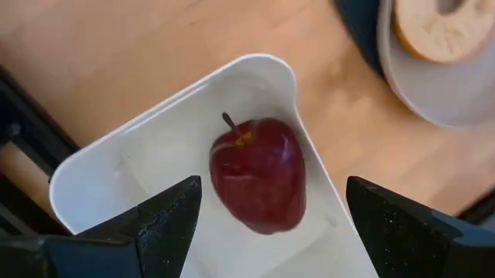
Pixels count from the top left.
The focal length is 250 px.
<question>Can you tell whether the red apple is broader than 3 cm?
[A] Yes [B] No</question>
<answer>A</answer>
<question>What's the depth of the red apple in this frame?
[A] 2.2 cm [B] 7.9 cm [C] 15.2 cm [D] 4.1 cm</question>
<answer>C</answer>
